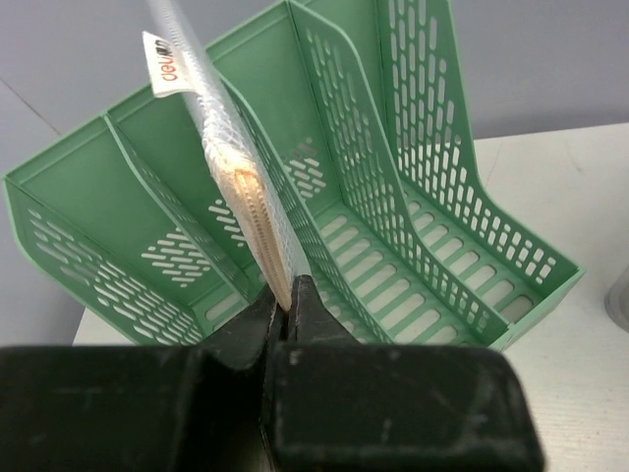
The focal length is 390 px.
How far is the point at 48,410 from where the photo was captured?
0.03 m

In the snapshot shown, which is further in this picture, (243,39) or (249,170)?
(243,39)

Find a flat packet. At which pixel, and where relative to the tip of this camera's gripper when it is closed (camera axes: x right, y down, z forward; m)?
(240, 187), offset (-0.010, -0.029, -0.060)

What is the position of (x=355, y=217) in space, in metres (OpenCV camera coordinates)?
(0.062, -0.028, 0.498)

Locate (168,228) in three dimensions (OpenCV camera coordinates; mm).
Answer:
(-133, -11, 369)

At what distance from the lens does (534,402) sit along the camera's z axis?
35.6 cm

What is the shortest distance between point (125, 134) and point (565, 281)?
0.39 m

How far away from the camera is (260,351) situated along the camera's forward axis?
0.08m

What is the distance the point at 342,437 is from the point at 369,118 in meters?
0.29

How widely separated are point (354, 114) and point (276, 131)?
3.41 inches

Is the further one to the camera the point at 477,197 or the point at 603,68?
the point at 603,68

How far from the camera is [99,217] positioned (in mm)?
318

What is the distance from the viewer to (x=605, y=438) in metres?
0.33

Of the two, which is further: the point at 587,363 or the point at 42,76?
the point at 42,76

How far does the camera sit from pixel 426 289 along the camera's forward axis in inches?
16.92

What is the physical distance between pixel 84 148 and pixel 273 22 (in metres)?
0.17

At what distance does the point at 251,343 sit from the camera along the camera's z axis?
3.19 inches

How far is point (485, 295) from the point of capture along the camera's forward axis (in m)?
0.41
